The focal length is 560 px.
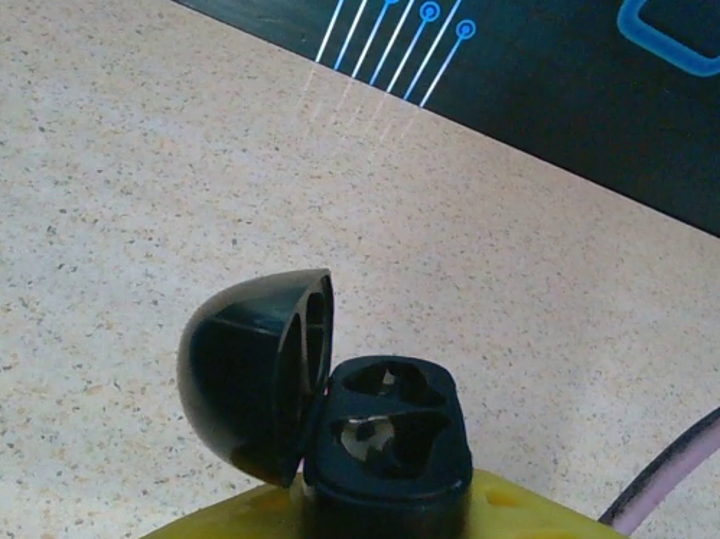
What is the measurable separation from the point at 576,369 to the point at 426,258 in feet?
0.478

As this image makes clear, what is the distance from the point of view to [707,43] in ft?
1.677

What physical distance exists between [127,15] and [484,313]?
1.221 ft

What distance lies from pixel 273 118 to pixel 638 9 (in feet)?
1.090

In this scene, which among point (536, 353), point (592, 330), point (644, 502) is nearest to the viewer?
point (644, 502)

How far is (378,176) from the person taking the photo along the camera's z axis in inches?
18.63

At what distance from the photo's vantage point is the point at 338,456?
0.064m

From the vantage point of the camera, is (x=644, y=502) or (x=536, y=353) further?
(x=536, y=353)

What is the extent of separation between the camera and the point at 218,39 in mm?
496

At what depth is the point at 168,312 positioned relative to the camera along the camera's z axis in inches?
12.58

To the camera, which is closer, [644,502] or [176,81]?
[644,502]

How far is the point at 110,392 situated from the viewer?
279 mm

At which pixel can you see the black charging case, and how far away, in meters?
(391,437), 0.073 meters

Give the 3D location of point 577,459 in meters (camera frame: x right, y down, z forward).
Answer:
(0.150, 0.131, 0.375)

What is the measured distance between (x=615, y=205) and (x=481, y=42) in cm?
24.0

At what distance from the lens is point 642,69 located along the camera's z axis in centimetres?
53.2

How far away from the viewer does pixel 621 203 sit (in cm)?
62.5

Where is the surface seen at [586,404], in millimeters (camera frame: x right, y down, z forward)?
(170, 101, 410)
